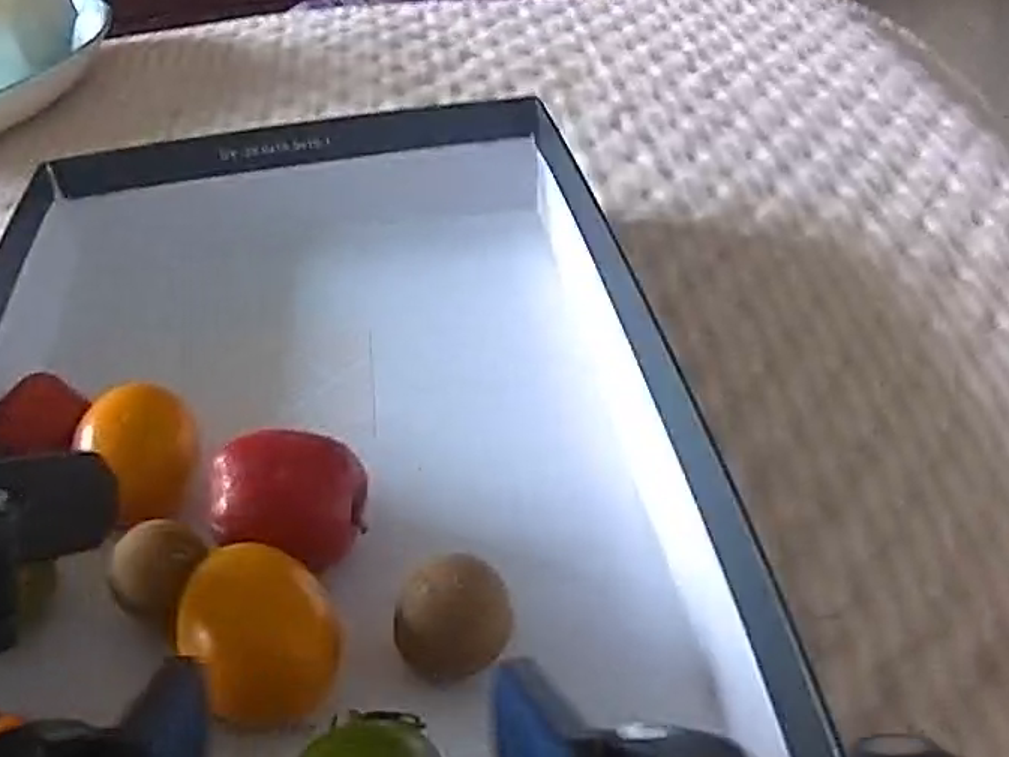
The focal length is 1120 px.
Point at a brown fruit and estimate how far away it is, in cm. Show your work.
Location: (452, 624)
Edges: (432, 559), (471, 676)
Span in pixels = √((471 - 432)² + (676 - 559)²) = 123 px
Actual span ≈ 2.5 cm
Distance = focal length × actual span / span in pixels = 1120 × 2.5 / 123 = 22.8 cm
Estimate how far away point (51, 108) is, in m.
0.513
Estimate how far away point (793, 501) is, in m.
0.259
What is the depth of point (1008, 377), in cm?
28.5
